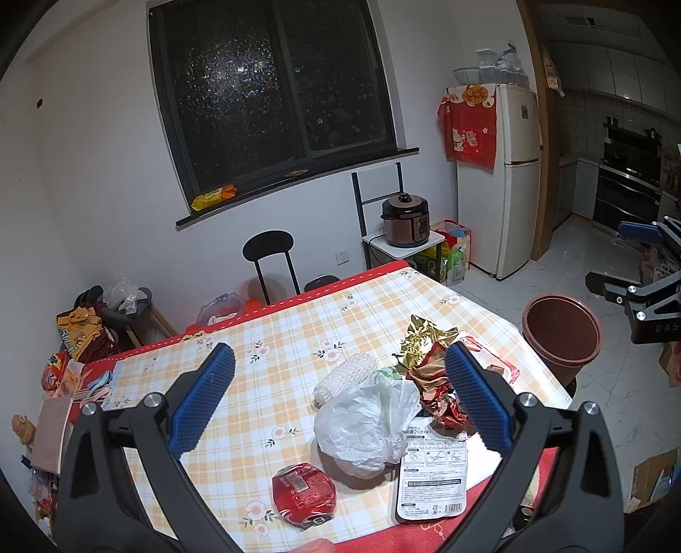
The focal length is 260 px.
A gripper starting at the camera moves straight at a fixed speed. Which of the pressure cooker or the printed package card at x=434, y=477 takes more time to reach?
the pressure cooker
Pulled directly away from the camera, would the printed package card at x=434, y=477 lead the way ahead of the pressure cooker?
no
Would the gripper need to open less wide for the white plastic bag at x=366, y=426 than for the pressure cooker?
yes
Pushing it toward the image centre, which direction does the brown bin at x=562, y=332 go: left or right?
left
